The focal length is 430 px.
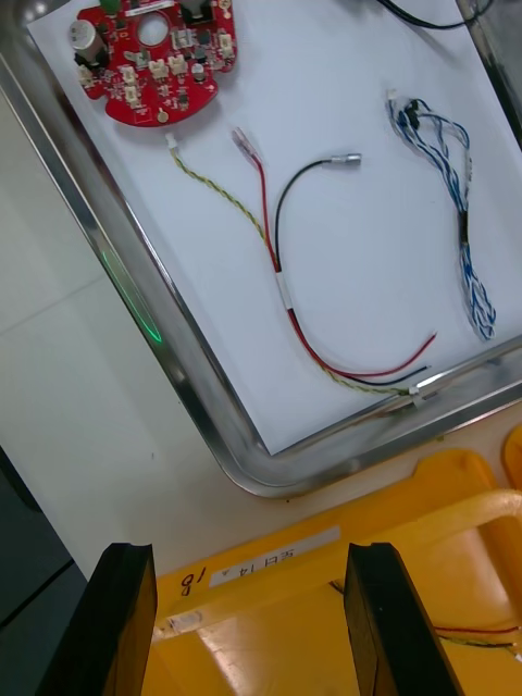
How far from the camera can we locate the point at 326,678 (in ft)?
1.060

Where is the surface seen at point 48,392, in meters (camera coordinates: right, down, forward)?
(-0.142, 0.031, 0.299)

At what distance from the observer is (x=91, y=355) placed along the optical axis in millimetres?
290

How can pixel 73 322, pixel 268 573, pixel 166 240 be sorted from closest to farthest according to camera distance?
pixel 268 573 < pixel 166 240 < pixel 73 322

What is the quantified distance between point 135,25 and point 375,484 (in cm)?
31.6

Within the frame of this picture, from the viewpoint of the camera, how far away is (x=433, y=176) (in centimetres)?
24.4

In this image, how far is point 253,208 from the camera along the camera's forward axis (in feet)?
0.843

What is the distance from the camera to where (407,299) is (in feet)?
0.853

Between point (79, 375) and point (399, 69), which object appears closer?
point (399, 69)

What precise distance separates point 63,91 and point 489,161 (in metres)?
0.251

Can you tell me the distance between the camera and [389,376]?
27.1 centimetres

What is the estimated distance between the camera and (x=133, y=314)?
246mm

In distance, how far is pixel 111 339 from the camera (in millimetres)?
286

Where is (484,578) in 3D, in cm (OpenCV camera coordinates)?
(16.2, 16.0, 29.5)

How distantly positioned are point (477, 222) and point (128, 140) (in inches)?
8.32

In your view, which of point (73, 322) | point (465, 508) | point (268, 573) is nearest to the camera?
point (465, 508)

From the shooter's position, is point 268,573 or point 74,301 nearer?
point 268,573

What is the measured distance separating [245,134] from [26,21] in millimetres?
141

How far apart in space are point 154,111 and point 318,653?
38.5 centimetres

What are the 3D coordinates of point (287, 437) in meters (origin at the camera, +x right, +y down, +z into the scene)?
(0.024, 0.060, 0.285)

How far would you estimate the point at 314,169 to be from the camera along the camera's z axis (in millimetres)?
249

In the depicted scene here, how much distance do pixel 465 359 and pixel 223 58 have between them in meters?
0.224
